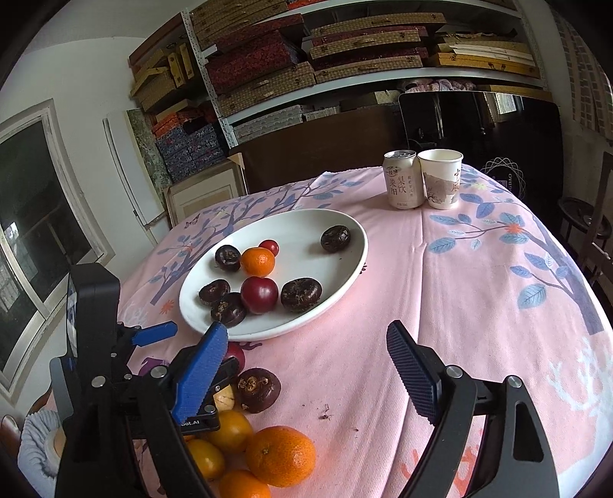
the spot at 126,235 camera depth: 44.5 inches.
the spot at 330,212 depth: 13.8 inches.
the spot at 340,292 or the spot at 415,162 farther away: The spot at 415,162.
the spot at 230,360 distance from viewpoint: 7.1 inches.
more remote of the spot at 209,187 and the spot at 473,307: The spot at 209,187.
